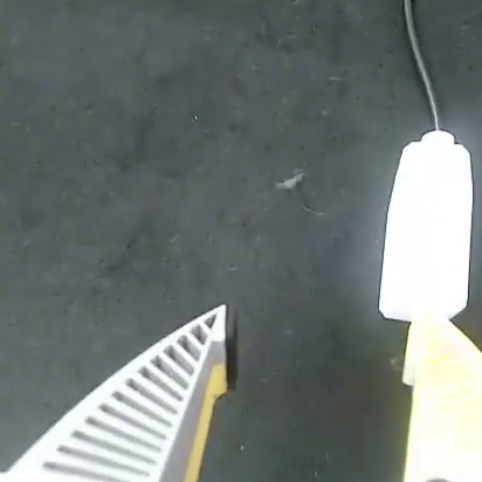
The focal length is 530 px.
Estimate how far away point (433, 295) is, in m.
0.14
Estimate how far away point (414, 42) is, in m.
0.18
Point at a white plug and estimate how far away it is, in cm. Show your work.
Position in the image: (428, 231)
Opposite edges: (386, 223), (470, 229)
Size in pixels = √((470 - 386)² + (229 - 223)²) = 84 px
Actual size ≈ 2.2 cm
Depth = focal length × actual size / size in pixels = 530 × 2.2 / 84 = 13.9 cm
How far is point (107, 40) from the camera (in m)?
0.20
